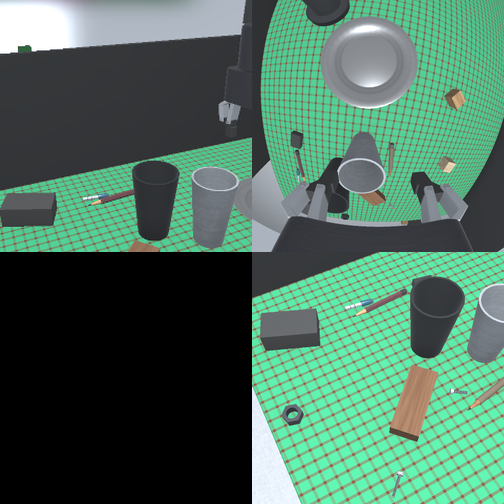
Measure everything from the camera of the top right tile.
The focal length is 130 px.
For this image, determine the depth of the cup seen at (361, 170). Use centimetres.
22.5 cm
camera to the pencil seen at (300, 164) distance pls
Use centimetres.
27.6 cm
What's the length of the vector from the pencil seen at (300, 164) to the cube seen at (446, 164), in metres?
0.375 m
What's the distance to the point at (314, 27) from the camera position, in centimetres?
18.3 cm
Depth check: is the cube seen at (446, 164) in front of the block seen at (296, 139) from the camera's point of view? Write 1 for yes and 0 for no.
0
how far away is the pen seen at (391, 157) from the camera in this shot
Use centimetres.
28.2 cm
